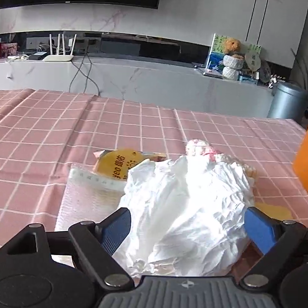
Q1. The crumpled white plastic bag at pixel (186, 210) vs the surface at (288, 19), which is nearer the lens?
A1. The closer one is the crumpled white plastic bag at pixel (186, 210).

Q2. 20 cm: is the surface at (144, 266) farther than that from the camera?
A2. no

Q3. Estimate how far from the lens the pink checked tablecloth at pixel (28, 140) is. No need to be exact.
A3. It's about 13 in away.

